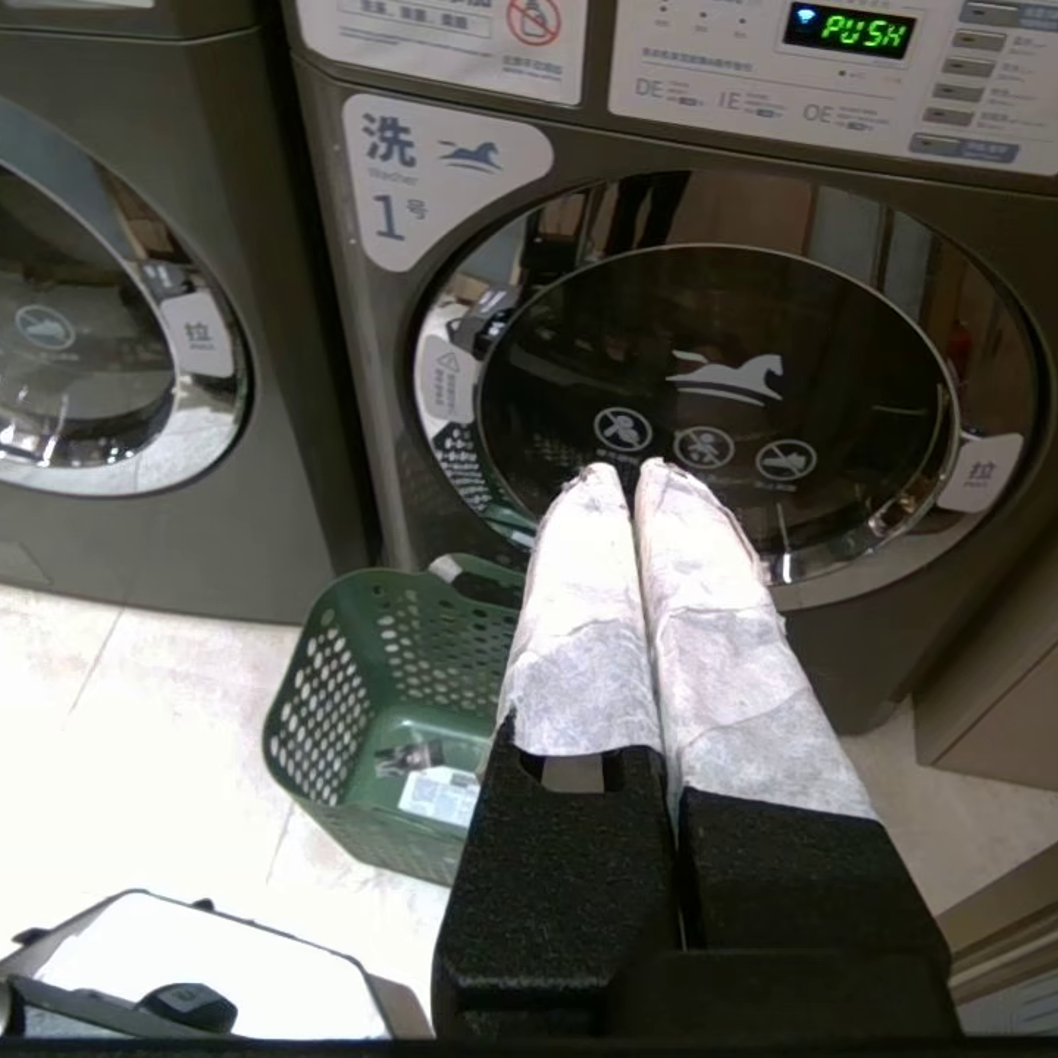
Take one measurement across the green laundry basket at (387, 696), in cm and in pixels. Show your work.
Actual size: about 32.4 cm
Edges: (345, 852), (422, 571)
Size in pixels = sqrt((422 - 345)^2 + (852 - 571)^2) = 291 px
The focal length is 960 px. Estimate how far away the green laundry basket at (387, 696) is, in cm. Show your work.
Distance from the camera = focal length * actual size / size in pixels = 960 * 32.4 / 291 = 106.9 cm
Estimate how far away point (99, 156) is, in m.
0.718
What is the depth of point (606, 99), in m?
0.579
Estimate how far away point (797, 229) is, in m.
0.637
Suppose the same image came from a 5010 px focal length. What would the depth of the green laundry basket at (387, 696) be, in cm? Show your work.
Distance from the camera = focal length * actual size / size in pixels = 5010 * 32.4 / 291 = 557.8 cm
